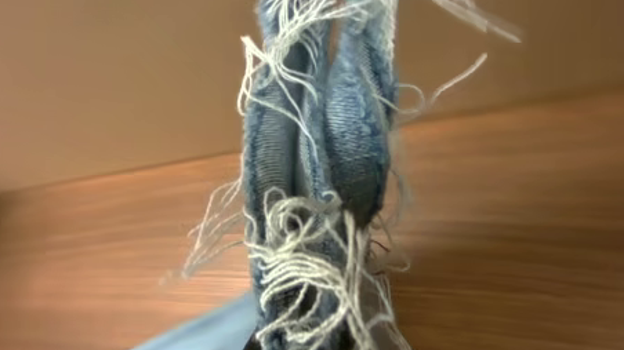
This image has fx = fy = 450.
Query: the depth at the surface at column 417, row 299?
Result: 12.8 in
Query: Along the camera's depth axis, how much farther is the surface at column 390, row 298 than the surface at column 592, row 139?
Result: 1.7 in
Query: What's the z-distance of the surface at column 93, row 287 from the camera?
Result: 22.1 in
Query: Camera distance of the surface at column 580, row 301?
Result: 10.6 in
Query: From the viewpoint of this shot, is the surface at column 445, row 256 under 5.8 in away?
Result: nope
Query: What depth would a depth sensor at the camera report for the surface at column 434, row 207?
Result: 13.4 in
Query: Measure the surface at column 445, row 256 to the surface at column 93, row 287, straight line.
Result: 17.6 in
